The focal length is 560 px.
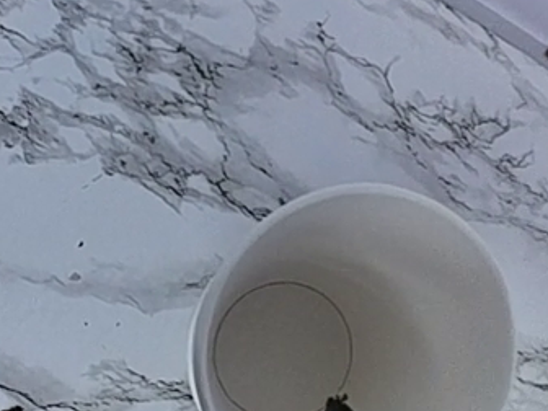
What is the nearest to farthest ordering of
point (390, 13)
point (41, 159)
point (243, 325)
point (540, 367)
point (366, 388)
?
point (366, 388), point (243, 325), point (41, 159), point (540, 367), point (390, 13)

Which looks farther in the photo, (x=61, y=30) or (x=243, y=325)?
(x=61, y=30)

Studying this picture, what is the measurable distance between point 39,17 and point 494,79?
308 millimetres

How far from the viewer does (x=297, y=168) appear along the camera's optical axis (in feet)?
1.06

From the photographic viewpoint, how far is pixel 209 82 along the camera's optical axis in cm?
32.4

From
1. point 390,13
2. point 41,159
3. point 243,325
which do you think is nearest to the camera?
point 243,325

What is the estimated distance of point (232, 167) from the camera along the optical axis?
0.32 meters

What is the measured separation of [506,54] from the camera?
0.38m

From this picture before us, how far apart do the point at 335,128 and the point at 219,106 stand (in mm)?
70

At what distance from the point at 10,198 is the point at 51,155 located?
0.03 metres

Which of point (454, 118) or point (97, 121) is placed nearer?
point (97, 121)

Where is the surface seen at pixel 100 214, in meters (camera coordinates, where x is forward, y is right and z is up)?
(0.293, -0.093, -0.005)

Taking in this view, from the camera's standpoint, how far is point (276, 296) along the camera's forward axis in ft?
0.80

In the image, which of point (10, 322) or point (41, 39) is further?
point (41, 39)

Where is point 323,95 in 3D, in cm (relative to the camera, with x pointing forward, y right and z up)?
(33.8, 3.1, 6.6)

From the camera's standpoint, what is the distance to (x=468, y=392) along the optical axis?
15.4 centimetres

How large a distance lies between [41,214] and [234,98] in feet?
0.42

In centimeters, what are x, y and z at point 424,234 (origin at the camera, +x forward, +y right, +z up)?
(16.2, 4.5, -0.9)

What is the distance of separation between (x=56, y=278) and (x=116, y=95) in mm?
110

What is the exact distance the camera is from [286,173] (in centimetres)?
32.1

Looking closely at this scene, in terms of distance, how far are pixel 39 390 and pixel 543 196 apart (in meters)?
0.33

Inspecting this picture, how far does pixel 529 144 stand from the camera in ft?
1.19

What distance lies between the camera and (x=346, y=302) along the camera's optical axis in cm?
23.3
